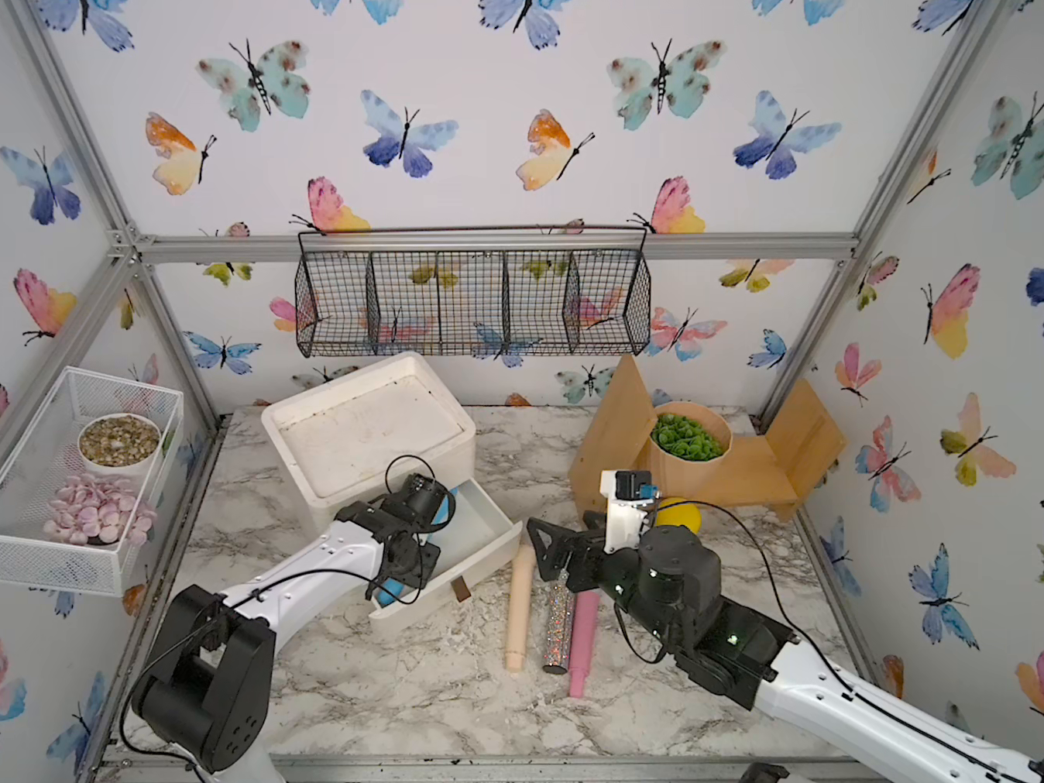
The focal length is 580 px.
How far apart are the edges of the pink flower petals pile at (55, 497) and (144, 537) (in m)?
0.098
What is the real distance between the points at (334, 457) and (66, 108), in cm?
58.2
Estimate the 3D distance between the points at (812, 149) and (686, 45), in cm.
25.3
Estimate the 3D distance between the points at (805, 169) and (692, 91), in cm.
22.8
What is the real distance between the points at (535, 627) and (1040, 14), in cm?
101.3
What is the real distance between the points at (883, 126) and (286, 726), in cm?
121.7
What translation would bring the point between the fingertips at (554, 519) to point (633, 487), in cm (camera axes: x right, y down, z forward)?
6.4, -4.2, -12.0
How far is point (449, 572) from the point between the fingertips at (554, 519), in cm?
19.0
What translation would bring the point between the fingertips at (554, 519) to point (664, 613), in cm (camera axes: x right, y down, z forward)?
8.4, 8.2, -15.6
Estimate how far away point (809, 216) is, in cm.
94.0
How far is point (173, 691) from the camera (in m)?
0.475
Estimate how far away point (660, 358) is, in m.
1.166
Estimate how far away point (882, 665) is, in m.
0.935
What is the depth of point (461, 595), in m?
0.850
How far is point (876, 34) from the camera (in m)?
0.750
